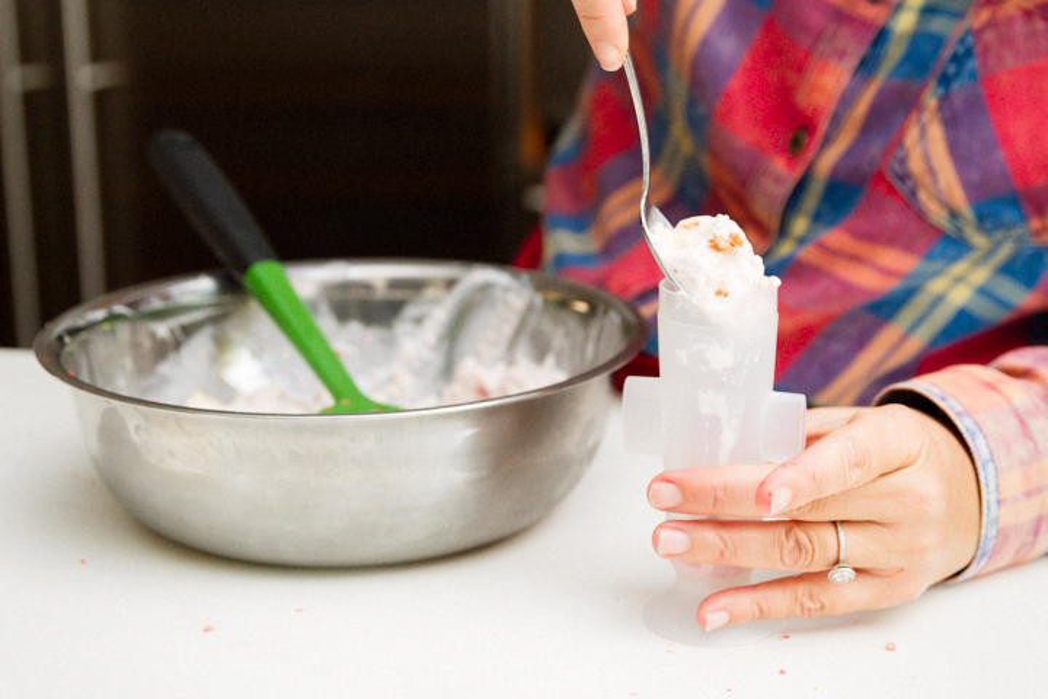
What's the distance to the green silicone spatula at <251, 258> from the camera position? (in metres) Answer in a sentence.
The camera sees the green silicone spatula at <251, 258> at a depth of 0.847 metres.

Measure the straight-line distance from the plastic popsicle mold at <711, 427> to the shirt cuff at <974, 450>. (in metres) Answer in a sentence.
Going straight from the plastic popsicle mold at <711, 427> to the shirt cuff at <974, 450> covers 0.135 metres.

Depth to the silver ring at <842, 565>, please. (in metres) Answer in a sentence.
The estimated depth of the silver ring at <842, 565> from the camera is 0.645 metres.

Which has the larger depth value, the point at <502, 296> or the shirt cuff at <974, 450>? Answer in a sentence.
Out of the point at <502, 296> and the shirt cuff at <974, 450>, the one further from the camera is the point at <502, 296>.

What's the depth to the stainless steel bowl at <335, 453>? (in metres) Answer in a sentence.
The depth at the stainless steel bowl at <335, 453> is 0.653 metres.

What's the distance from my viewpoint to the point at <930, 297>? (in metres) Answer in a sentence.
The point at <930, 297> sits 0.806 metres from the camera.

